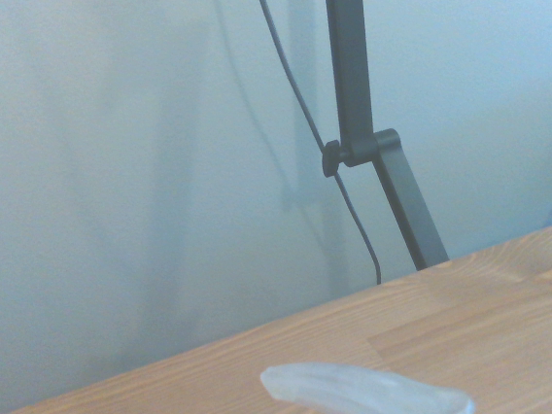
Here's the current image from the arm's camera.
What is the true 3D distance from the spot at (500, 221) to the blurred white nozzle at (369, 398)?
It's about 66.0 cm.

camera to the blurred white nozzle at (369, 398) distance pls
The blurred white nozzle at (369, 398) sits about 33.5 cm away.

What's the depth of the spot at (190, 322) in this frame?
79.2 cm or so.

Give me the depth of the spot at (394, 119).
The camera is 73.5 cm from the spot at (394, 119).

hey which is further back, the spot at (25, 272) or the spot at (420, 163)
The spot at (420, 163) lies farther out.

